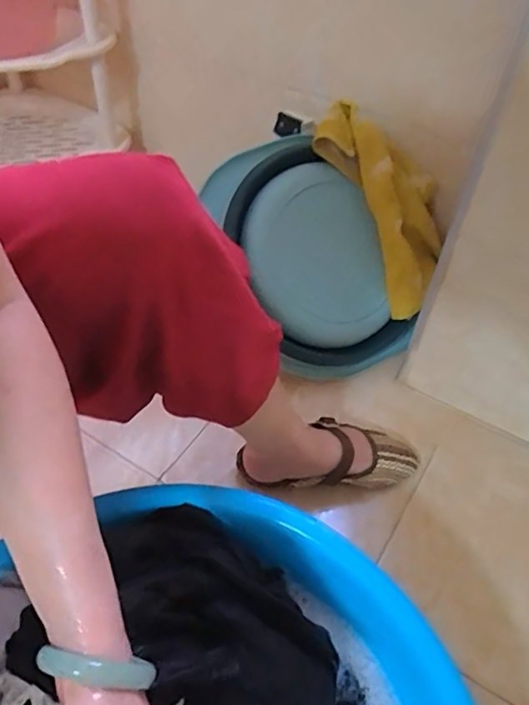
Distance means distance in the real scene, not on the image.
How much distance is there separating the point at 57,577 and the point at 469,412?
0.679 m

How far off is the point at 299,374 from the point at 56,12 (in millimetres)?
788

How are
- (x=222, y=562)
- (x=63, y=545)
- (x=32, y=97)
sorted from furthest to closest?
(x=32, y=97) → (x=222, y=562) → (x=63, y=545)

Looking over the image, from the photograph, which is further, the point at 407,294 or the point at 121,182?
the point at 407,294

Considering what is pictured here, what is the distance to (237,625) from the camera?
1.550ft

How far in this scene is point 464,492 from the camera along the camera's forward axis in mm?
756

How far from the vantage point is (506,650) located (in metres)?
0.623

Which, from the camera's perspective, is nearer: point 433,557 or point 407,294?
point 433,557

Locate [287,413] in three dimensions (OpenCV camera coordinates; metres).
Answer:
(0.026, 0.070, 0.627)

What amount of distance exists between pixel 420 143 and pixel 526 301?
0.971 ft

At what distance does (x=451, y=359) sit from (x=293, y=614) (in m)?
0.462

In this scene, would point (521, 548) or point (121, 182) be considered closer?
point (121, 182)

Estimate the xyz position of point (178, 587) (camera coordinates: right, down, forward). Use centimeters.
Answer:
(-7.1, 19.5, 45.2)

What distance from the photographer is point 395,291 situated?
33.49 inches

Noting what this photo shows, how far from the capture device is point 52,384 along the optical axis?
1.117 ft

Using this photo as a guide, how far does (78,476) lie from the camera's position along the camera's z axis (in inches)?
13.24

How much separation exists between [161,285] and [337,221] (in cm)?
51.5

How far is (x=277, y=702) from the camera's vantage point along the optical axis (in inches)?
17.69

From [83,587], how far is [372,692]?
0.324 m

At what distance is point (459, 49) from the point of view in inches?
24.98

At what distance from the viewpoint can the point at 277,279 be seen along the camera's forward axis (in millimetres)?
823

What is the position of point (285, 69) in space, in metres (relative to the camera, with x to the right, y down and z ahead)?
(0.037, -0.494, 0.952)

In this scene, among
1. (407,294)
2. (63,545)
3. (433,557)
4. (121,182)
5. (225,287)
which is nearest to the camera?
(63,545)
